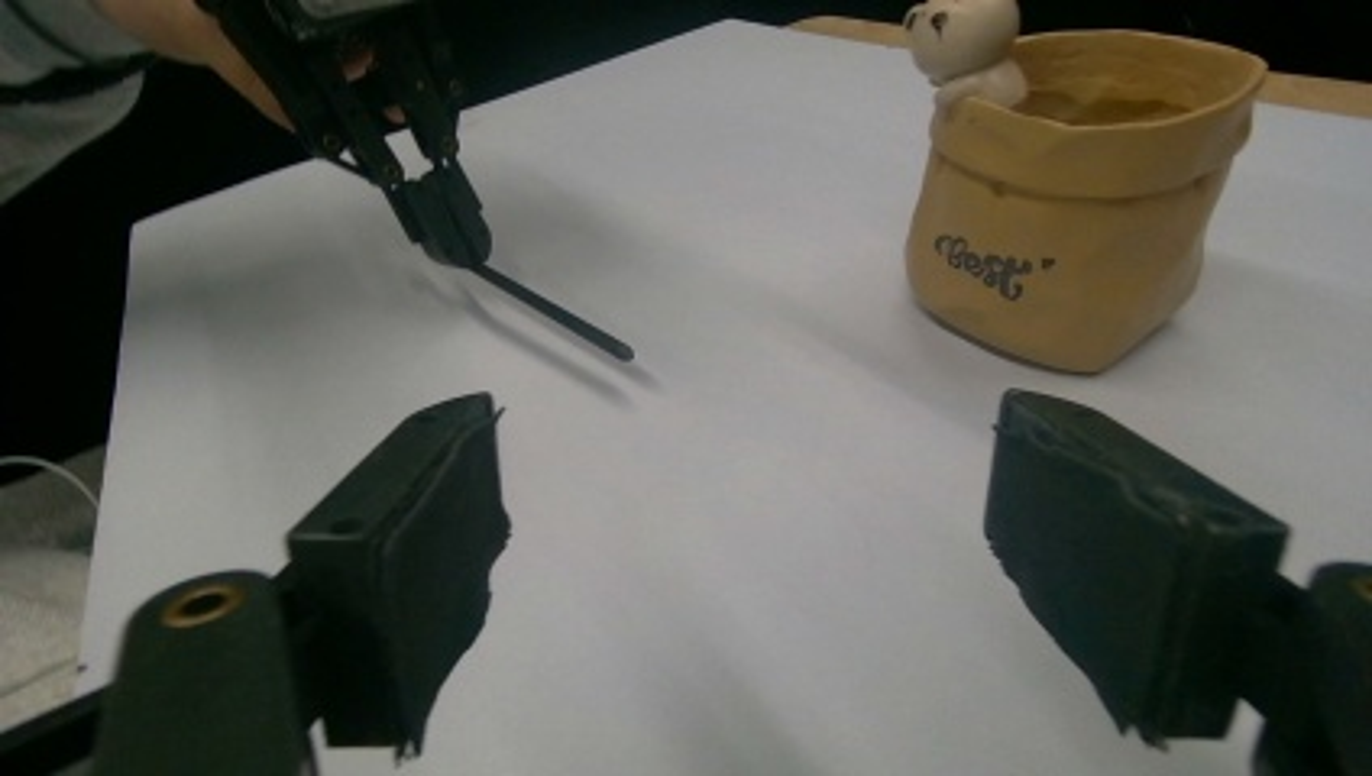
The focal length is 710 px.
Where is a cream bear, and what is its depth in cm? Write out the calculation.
Pixel: (975, 53)
Edges: (914, 53), (1007, 53)
Span in the image = 1007 − 914 = 93 px
Real span ≈ 2.4 cm
Depth = focal length × real span / span in the image = 710 × 2.4 / 93 = 18.3 cm
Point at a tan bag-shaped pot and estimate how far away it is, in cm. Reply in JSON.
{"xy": [1072, 179], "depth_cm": 17.5}
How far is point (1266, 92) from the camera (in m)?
0.37
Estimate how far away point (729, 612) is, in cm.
17.1
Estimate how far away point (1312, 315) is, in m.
0.22
